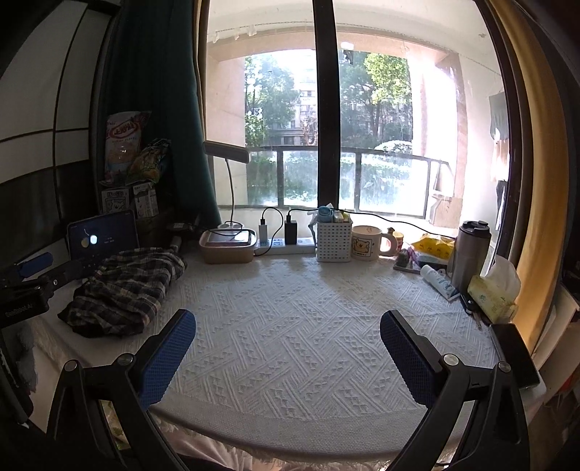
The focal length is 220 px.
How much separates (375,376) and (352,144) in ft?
2.637

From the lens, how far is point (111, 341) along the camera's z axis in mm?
301

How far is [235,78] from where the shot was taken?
651 mm

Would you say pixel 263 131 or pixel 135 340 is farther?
pixel 263 131

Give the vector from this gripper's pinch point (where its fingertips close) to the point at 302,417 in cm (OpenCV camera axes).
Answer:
(1.7, 17.4, 9.0)

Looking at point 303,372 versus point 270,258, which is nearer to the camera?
point 303,372

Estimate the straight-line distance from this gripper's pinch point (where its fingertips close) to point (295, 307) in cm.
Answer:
32.4

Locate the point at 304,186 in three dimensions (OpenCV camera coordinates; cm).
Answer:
(6.0, -22.3, 78.9)

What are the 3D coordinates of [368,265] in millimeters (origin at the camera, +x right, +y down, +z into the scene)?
(227, 48, 599)

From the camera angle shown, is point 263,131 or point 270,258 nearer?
point 270,258

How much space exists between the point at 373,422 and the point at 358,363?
104 millimetres

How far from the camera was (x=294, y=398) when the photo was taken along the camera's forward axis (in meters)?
0.246

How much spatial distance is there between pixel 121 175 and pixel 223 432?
807 mm

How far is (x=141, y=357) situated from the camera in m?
0.063

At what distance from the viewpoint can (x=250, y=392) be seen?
0.255m

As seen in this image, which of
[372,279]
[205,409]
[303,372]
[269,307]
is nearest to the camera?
[205,409]

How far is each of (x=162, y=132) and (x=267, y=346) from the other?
0.804 m

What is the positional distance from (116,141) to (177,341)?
33.86 inches

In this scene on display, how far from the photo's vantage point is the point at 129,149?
0.595 metres

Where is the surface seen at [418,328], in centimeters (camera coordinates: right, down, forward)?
(24.4, 15.0, 34.6)

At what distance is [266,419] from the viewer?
0.710 ft

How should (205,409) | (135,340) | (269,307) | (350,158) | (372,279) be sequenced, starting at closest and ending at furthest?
1. (205,409)
2. (135,340)
3. (269,307)
4. (372,279)
5. (350,158)

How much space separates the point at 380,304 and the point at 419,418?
0.263 m

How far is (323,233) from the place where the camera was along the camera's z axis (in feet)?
1.965

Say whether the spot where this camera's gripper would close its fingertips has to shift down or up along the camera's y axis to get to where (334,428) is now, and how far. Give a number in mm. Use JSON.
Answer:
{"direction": "down", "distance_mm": 181}

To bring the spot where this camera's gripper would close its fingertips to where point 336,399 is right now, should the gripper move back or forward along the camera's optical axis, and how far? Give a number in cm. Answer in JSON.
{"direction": "forward", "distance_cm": 11.2}

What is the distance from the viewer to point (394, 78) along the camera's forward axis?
64.9 cm
